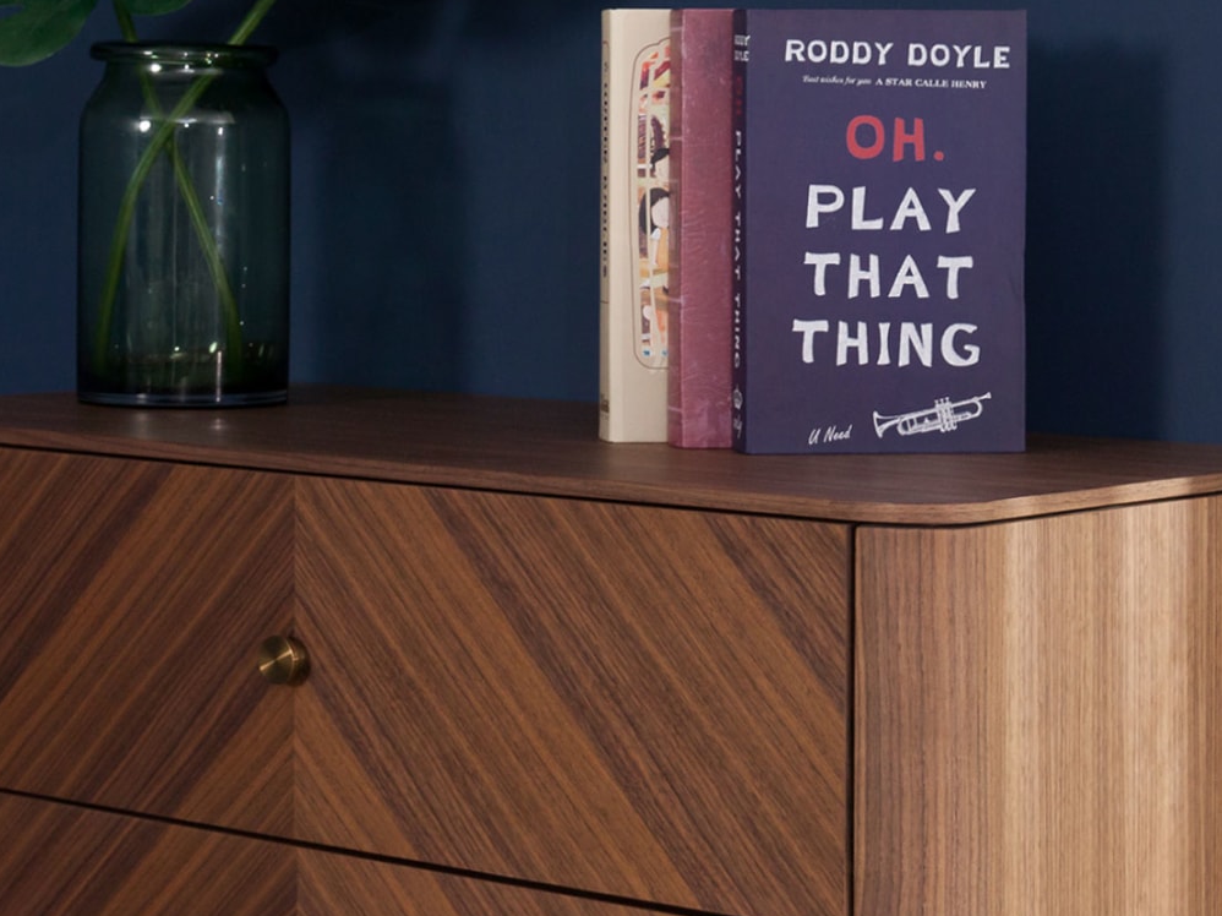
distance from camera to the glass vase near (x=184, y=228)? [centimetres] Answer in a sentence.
From the viewpoint of this photo, the glass vase near (x=184, y=228) is 192.4cm away.
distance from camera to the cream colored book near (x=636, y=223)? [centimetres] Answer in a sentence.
From the viewpoint of this photo, the cream colored book near (x=636, y=223) is 174.4cm away.
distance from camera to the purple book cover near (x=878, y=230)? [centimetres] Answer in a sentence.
From the viewpoint of this photo, the purple book cover near (x=878, y=230) is 167.0cm away.
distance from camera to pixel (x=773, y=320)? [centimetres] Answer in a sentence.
From the viewpoint of this photo, pixel (x=773, y=320) is 167.1cm away.
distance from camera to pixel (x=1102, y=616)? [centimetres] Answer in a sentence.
From the viewpoint of this photo, pixel (x=1102, y=616) is 156.9cm away.
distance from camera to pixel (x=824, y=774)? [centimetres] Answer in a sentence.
From the viewpoint of this photo, pixel (x=824, y=774) is 154.0cm away.
